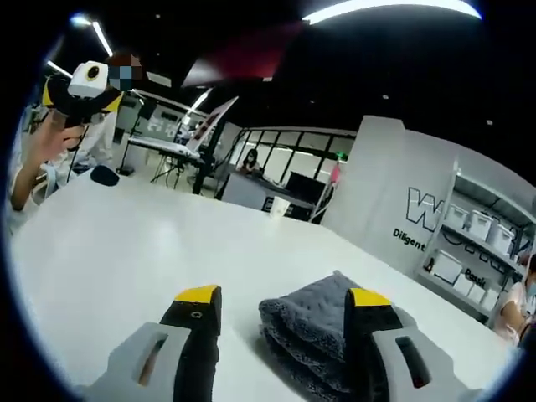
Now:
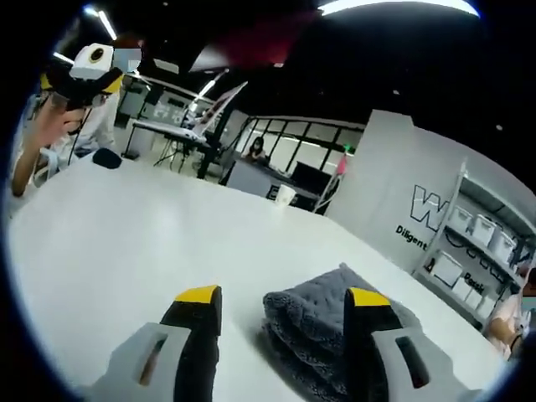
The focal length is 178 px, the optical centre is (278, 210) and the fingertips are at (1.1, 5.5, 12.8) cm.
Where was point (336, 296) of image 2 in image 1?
[329, 301]
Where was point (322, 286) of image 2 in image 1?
[315, 292]
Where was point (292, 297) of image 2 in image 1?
[285, 303]
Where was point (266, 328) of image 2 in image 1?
[264, 333]
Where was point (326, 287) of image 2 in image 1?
[319, 293]
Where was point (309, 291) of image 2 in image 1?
[302, 297]
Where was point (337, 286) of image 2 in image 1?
[329, 292]
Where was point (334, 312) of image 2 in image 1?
[327, 316]
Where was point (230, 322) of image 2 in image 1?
[231, 329]
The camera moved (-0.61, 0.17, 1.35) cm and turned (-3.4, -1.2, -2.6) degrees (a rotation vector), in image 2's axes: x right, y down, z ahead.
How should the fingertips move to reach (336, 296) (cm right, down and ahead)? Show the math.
Match in image 1: (329, 301)
Lens distortion: too large to triangulate
Estimated depth ≈ 17.8 cm
Right of the camera ≈ 6.5 cm
Down from the camera ≈ 9.9 cm
From the fingertips = (right, down, depth) - fingertips = (6.5, 9.9, 17.8) - (1.1, 5.5, 12.8) = (5.4, 4.4, 5.0) cm
Between the fingers? no
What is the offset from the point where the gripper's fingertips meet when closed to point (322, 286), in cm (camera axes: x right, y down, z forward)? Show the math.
Match in image 1: (315, 292)
Lens distortion: small
Without the rotation = (315, 292) rotated by (3.4, 1.2, 2.6) degrees = (314, 281)
Disparity in x = 314 - 322 = -8 px, too small to triangulate
Estimated depth ≈ 18.9 cm
Right of the camera ≈ 5.1 cm
Down from the camera ≈ 8.8 cm
From the fingertips = (right, down, depth) - fingertips = (5.1, 8.8, 18.9) - (1.1, 5.5, 12.8) = (4.0, 3.3, 6.1) cm
Between the fingers? no
